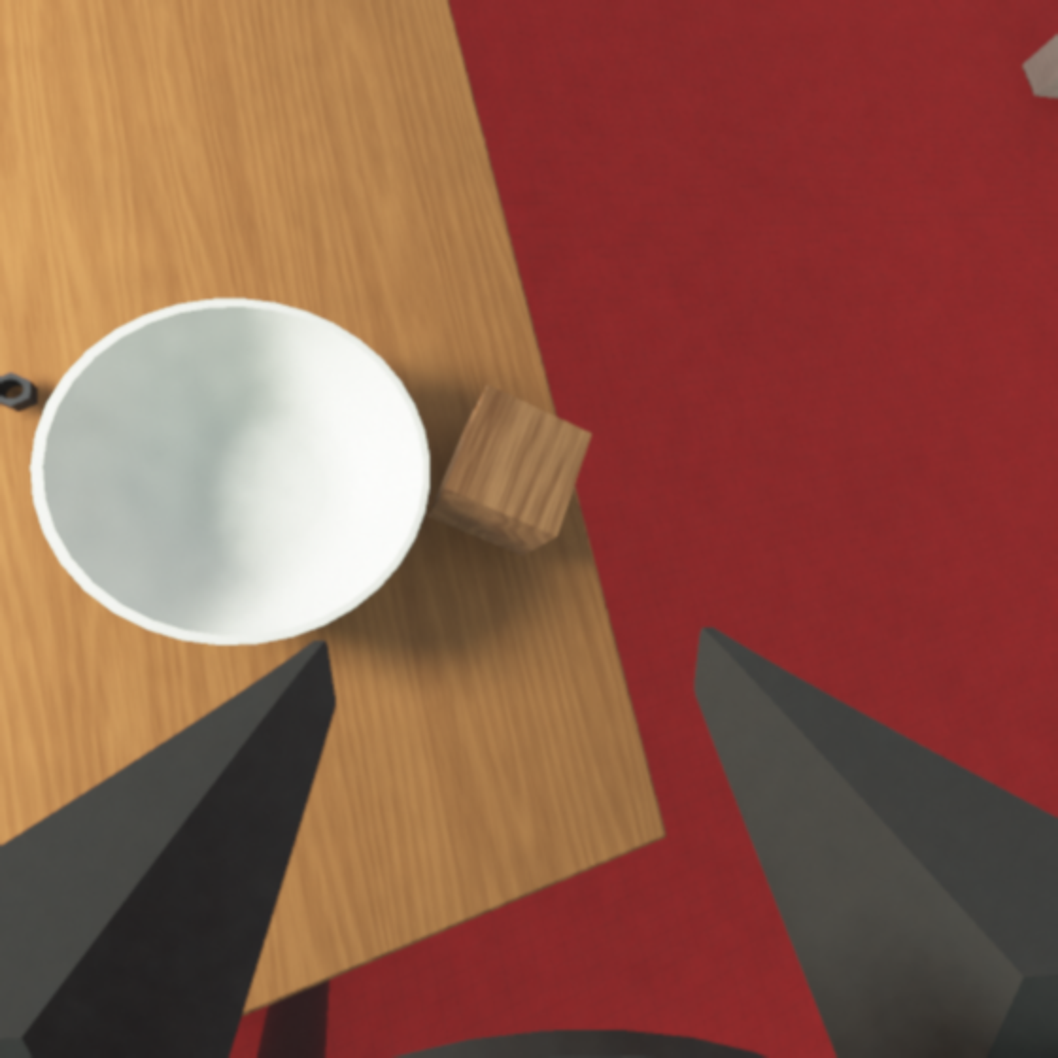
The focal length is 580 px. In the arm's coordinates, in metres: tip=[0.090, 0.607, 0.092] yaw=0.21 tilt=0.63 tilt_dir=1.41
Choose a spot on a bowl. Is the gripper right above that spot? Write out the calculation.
Bowl: at (231, 471)
Spot straight below the gripper: (432, 660)
Offset right in the picture ≈ -0.089 m
Offset up in the picture ≈ 0.084 m
Picture right, in the arm's axes = (cos(yaw), sin(yaw)) = (cos(0.21), sin(0.21)) = (0.978, 0.208)
Picture up, in the arm's axes = (-sin(yaw), cos(yaw)) = (-0.208, 0.978)
Move = offset right × picture right + offset up × picture up = -0.089 × (0.978, 0.208) + 0.084 × (-0.208, 0.978) = (-0.105, 0.064) m
Target = tip + move = (0.090, 0.607) + (-0.105, 0.064) = (-0.015, 0.671) m
Distance to move = √((-0.105)² + 0.064²) = 0.123 m
Lined up (within 0.02 m)? 0.123 ≥ 0.02, so no
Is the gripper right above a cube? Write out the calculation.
Cube: at (511, 473)
Spot straight below the gripper: (432, 660)
Offset right in the picture ≈ 0.025 m
Offset up in the picture ≈ 0.076 m
Picture right, in the arm's axes = (cos(yaw), sin(yaw)) = (cos(0.21), sin(0.21)) = (0.978, 0.208)
Picture up, in the arm's axes = (-sin(yaw), cos(yaw)) = (-0.208, 0.978)
Move = offset right × picture right + offset up × picture up = 0.025 × (0.978, 0.208) + 0.076 × (-0.208, 0.978) = (0.009, 0.080) m
Target = tip + move = (0.090, 0.607) + (0.009, 0.080) = (0.099, 0.687) m
Distance to move = √(0.009² + 0.080²) = 0.081 m
Lined up (within 0.02 m)? 0.081 ≥ 0.02, so no
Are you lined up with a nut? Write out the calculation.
Nut: at (27, 393)
Spot straight below the gripper: (432, 660)
Offset right in the picture ≈ -0.166 m
Offset up in the picture ≈ 0.111 m
Picture right, in the arm's axes = (cos(yaw), sin(yaw)) = (cos(0.21), sin(0.21)) = (0.978, 0.208)
Picture up, in the arm's axes = (-sin(yaw), cos(yaw)) = (-0.208, 0.978)
Move = offset right × picture right + offset up × picture up = -0.166 × (0.978, 0.208) + 0.111 × (-0.208, 0.978) = (-0.185, 0.074) m
Target = tip + move = (0.090, 0.607) + (-0.185, 0.074) = (-0.095, 0.681) m
Distance to move = √((-0.185)² + 0.074²) = 0.199 m
Lined up (within 0.02 m)? 0.199 ≥ 0.02, so no
